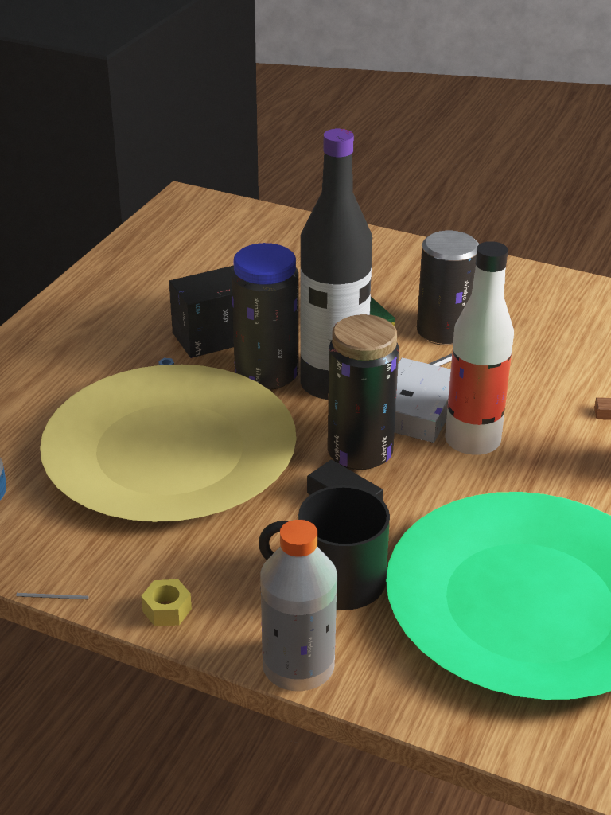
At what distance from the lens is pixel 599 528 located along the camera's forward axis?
125.1 centimetres

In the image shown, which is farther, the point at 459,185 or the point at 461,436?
the point at 459,185

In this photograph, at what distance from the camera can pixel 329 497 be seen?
47.43 inches

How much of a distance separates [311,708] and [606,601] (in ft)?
0.978

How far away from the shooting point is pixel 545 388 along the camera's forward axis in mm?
1465

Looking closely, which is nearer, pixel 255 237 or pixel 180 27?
pixel 255 237

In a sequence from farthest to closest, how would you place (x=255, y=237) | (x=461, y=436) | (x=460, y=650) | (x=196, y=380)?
1. (x=255, y=237)
2. (x=196, y=380)
3. (x=461, y=436)
4. (x=460, y=650)

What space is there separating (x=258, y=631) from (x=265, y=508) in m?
0.167

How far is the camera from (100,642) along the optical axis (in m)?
1.167

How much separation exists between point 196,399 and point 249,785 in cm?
84.0

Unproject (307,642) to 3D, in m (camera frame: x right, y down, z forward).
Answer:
(0.002, 0.195, 1.073)

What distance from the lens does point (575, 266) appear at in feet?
10.850

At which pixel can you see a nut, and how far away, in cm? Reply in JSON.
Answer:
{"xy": [166, 610], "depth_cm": 115.6}

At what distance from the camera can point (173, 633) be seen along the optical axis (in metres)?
1.160

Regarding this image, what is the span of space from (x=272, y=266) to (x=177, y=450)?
219 mm

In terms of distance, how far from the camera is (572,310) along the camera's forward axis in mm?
1596

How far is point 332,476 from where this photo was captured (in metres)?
1.300

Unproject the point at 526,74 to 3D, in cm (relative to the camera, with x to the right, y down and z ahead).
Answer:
(72.8, -109.7, 427.0)
